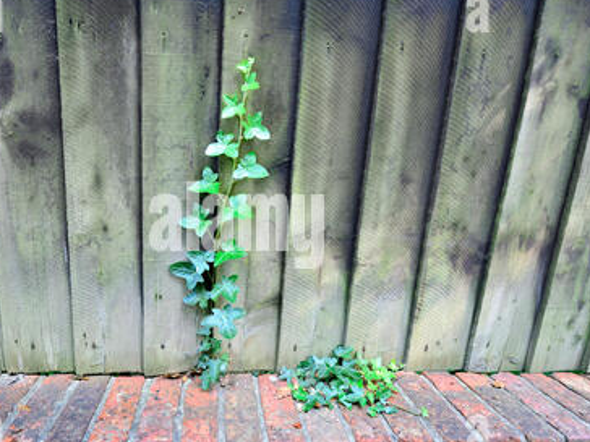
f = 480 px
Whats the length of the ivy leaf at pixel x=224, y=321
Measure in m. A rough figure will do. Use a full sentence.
The estimated length of the ivy leaf at pixel x=224, y=321 is 0.08 metres.

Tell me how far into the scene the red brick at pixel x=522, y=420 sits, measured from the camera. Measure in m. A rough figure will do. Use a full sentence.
The range from the camera to the red brick at pixel x=522, y=420 is 0.81 metres.

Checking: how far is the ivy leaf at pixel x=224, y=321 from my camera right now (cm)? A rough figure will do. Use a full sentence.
The range from the camera to the ivy leaf at pixel x=224, y=321 is 84 centimetres.

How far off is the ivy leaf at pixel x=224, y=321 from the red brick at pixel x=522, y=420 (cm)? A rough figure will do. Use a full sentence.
The vector from the red brick at pixel x=522, y=420 to the ivy leaf at pixel x=224, y=321 has a length of 53 centimetres.

